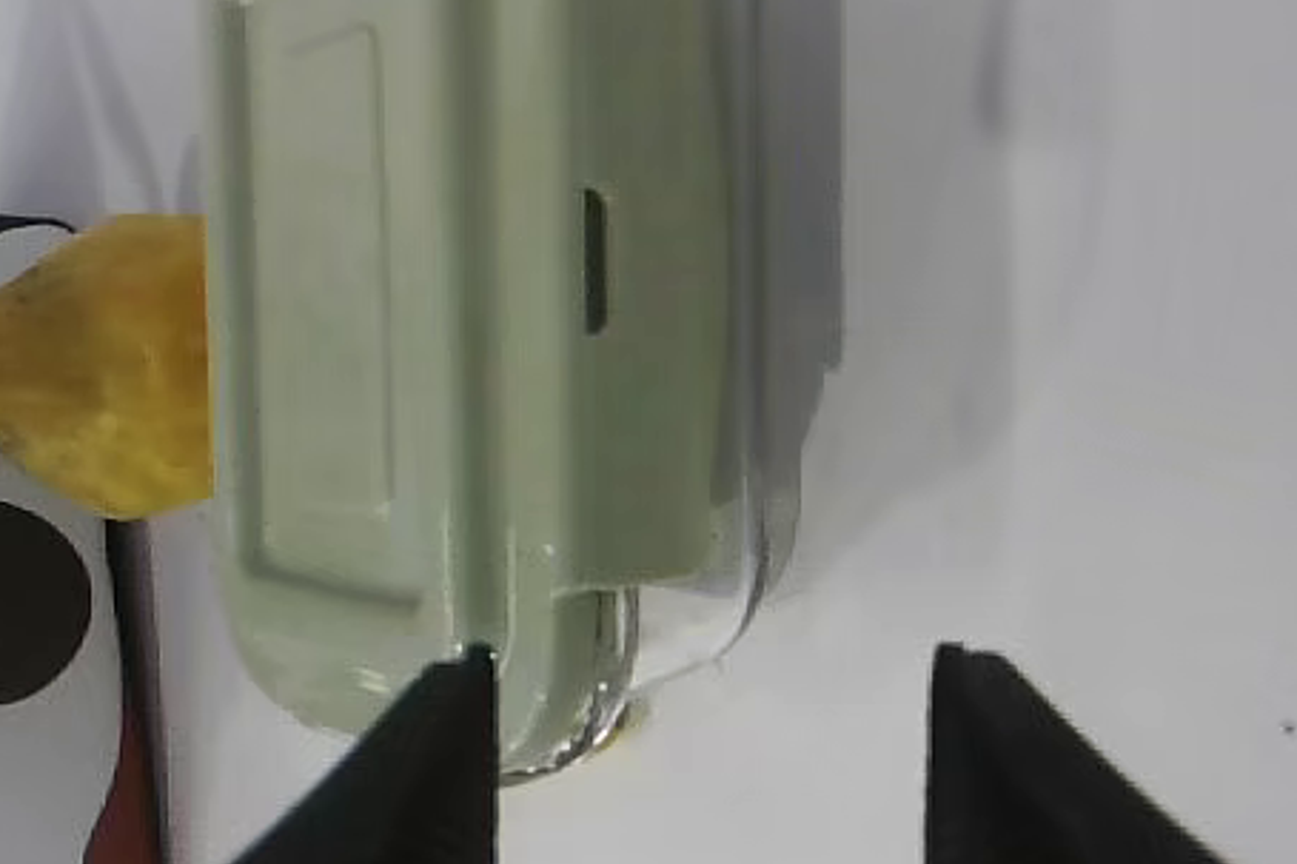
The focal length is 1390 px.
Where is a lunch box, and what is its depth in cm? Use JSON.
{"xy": [468, 275], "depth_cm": 18.4}
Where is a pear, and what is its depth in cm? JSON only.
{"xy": [69, 372], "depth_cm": 30.3}
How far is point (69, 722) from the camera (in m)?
0.381
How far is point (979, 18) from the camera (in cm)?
19.7
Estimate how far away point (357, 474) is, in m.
0.206
